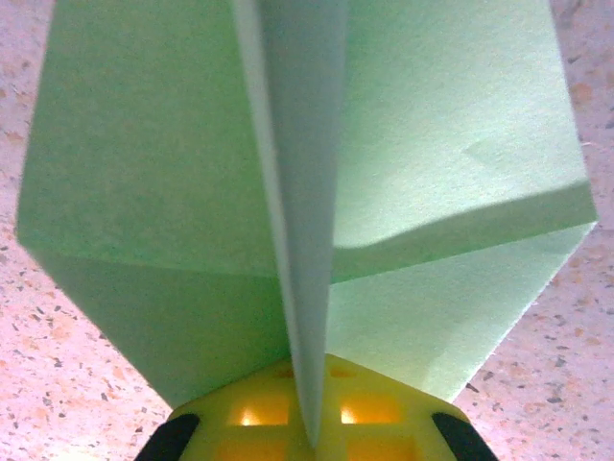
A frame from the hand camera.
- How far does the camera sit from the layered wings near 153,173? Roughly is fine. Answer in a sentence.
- The layered wings near 153,173 sit about 8 centimetres away.
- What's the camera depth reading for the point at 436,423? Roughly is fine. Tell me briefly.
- Somewhere near 6 centimetres.
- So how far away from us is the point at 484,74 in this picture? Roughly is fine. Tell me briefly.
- Looks like 7 centimetres.
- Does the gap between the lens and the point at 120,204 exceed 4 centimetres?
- Yes
